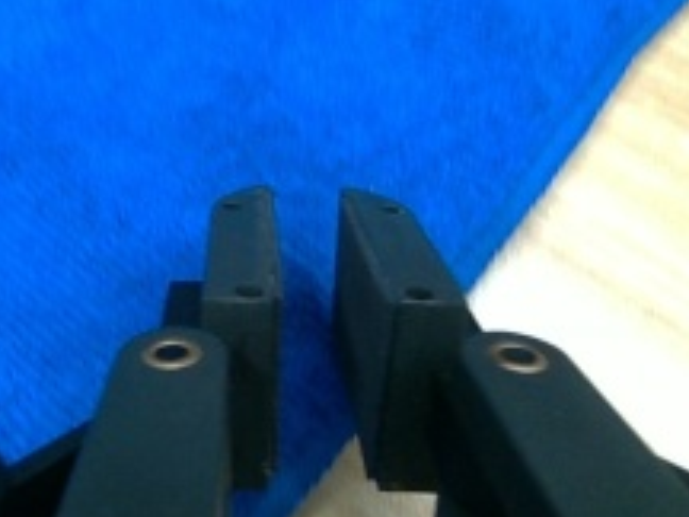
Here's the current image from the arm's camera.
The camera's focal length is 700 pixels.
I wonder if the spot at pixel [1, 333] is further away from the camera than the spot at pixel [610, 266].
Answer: no
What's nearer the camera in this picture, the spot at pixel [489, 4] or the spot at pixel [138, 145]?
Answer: the spot at pixel [138, 145]
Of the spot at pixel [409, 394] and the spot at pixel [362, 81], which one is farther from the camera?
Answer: the spot at pixel [362, 81]
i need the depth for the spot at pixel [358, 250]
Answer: 8.5 cm
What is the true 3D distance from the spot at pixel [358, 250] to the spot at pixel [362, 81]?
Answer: 6.3 cm
